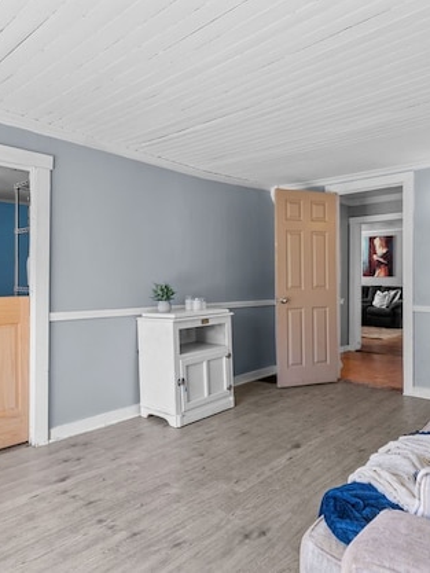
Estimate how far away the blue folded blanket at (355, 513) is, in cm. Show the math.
Edges: (326, 525), (379, 491)
Physical size ~ 15.6 cm
Size in pixels = sqrt((379 - 326)**2 + (525 - 491)**2) = 63 px
Focal length ~ 420 px
Distance = focal length * physical size / size in pixels = 420 * 15.6 / 63 = 104.0 cm
